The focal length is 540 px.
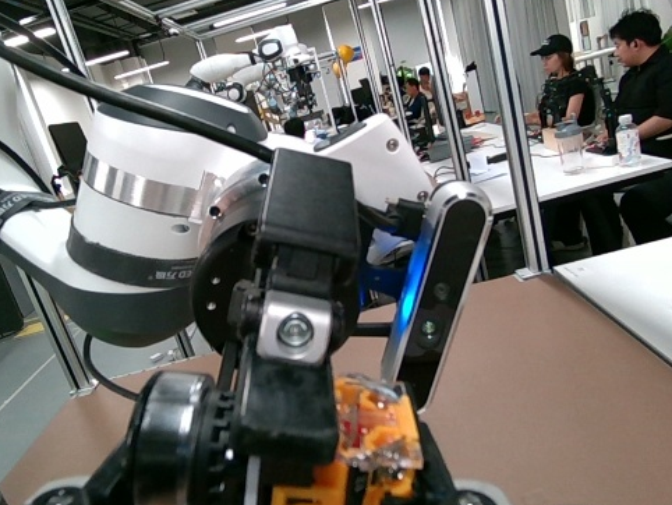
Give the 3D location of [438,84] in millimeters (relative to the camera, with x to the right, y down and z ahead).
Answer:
(358, -589, 1893)

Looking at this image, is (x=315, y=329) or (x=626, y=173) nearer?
(x=315, y=329)

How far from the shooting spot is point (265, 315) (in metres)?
0.124

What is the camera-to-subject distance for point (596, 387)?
2.787ft

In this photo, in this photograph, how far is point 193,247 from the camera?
0.315 meters

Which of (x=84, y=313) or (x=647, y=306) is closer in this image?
(x=84, y=313)

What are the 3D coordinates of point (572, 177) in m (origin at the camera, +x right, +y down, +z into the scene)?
(0.916, -0.290, 2.107)

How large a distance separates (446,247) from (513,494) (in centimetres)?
57.7

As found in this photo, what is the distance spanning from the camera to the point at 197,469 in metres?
0.113

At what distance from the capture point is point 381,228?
0.784 ft

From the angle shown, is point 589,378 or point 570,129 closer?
point 589,378

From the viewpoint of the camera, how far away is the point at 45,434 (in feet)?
3.882

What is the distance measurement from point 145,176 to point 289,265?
0.188 meters

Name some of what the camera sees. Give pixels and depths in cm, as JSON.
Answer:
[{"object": "switch", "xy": [363, 461], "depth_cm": 11.4}]

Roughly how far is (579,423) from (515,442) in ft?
0.318

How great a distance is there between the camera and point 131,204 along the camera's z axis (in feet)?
0.979

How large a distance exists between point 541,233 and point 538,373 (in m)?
0.450

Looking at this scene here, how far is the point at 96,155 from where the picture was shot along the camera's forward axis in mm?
300
